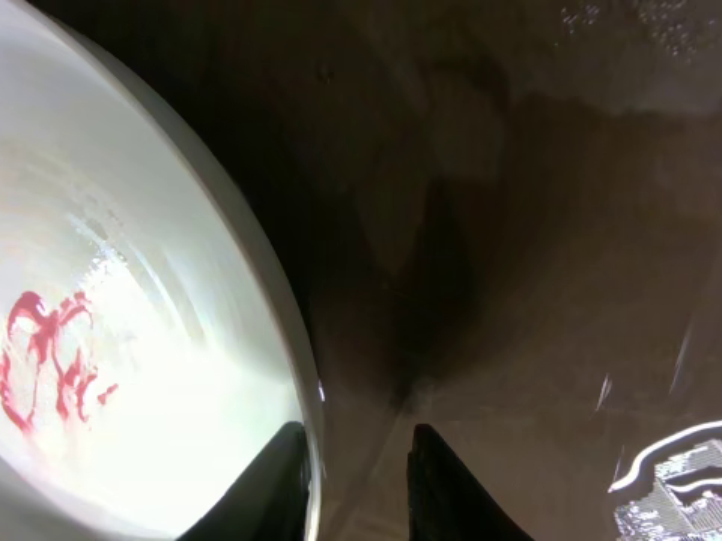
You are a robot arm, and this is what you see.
Prompt: i need the depth for pixel (57, 119)
Answer in millimetres. A rough figure will do.
Response: 109

Prompt: i need the depth for pixel (477, 295)
Answer in millimetres. A rough figure will do.
Response: 95

Prompt: i need the depth for pixel (163, 322)
Answer in millimetres. A rough figure will do.
Response: 122

